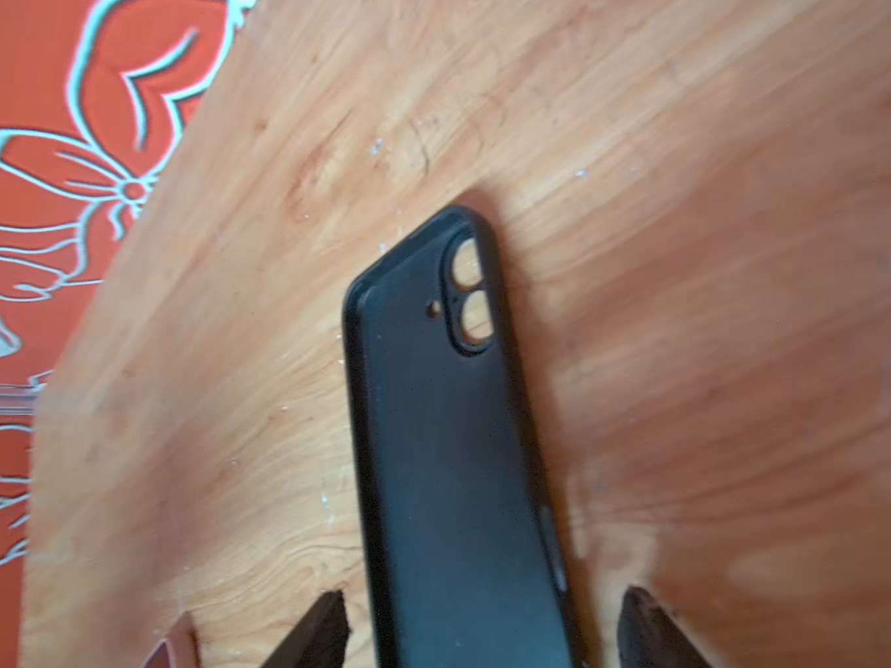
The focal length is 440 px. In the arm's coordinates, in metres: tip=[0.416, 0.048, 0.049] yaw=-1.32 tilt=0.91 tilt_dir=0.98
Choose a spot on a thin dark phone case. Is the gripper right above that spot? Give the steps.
Thin dark phone case: at (478, 642)
Spot straight below the gripper: (547, 579)
Gap right in the image: about -0.025 m
Gap up in the image: about -0.020 m
Image right, in the arm's axes = (cos(yaw), sin(yaw)) = (cos(-1.32), sin(-1.32)) = (0.248, -0.969)
Image up, in the arm's axes = (-sin(yaw), cos(yaw)) = (0.969, 0.248)
Move = gap right * image right + gap up * image up = -0.025 * (0.248, -0.969) + (-0.020) * (0.969, 0.248) = (-0.026, 0.019) m
Target = tip + move = (0.416, 0.048) + (-0.026, 0.019) = (0.390, 0.067) m
Distance to move = sqrt((-0.026)^2 + 0.019^2) = 0.032 m
Lined up (within 0.02 m)? 0.032 >= 0.02, so no
